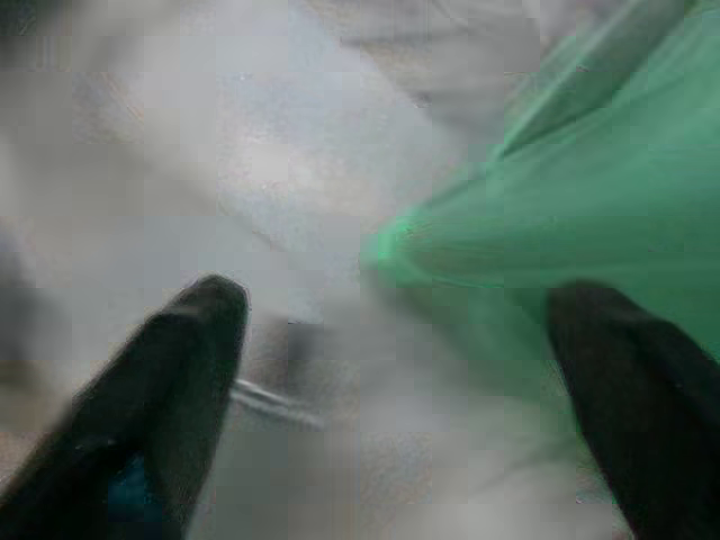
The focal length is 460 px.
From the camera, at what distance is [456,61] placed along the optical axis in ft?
2.194

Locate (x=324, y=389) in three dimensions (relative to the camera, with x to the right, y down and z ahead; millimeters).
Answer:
(-52, 173, 634)

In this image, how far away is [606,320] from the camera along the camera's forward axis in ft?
0.253

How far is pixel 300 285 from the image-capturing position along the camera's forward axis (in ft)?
2.086

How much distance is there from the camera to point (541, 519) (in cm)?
76.2

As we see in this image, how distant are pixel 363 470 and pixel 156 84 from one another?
24.02 inches

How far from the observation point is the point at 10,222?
0.582 metres

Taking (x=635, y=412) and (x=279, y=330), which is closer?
(x=635, y=412)

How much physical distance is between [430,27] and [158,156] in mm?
430

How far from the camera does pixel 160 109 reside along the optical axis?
2.015ft

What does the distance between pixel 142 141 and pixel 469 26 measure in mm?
497

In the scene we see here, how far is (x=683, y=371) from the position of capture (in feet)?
0.208

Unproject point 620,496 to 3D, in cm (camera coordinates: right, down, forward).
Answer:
(4.4, 4.0, 7.8)

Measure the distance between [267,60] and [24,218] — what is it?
1.256 feet

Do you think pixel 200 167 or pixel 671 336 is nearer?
pixel 671 336

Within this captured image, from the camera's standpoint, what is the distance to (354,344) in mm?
641

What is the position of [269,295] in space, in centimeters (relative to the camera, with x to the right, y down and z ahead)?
(-12.8, 4.1, 62.9)

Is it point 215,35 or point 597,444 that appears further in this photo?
point 215,35

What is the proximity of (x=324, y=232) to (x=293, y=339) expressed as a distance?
15.5cm

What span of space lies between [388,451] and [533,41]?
64.6 centimetres

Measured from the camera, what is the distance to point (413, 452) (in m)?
0.668
